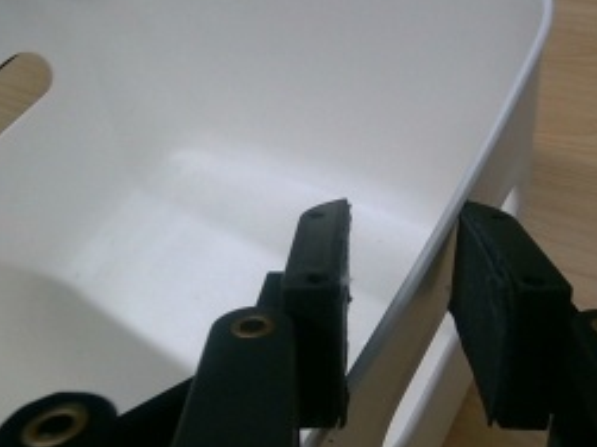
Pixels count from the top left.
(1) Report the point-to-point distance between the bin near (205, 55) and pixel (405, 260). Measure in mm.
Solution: about 149mm
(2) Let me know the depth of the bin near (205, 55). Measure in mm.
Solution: about 276mm
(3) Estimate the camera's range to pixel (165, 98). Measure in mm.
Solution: about 309mm
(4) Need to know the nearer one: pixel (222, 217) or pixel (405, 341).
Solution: pixel (405, 341)
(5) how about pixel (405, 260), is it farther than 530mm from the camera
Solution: no
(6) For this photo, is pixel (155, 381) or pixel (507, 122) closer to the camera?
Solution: pixel (507, 122)
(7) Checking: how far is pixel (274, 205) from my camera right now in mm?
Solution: about 289mm
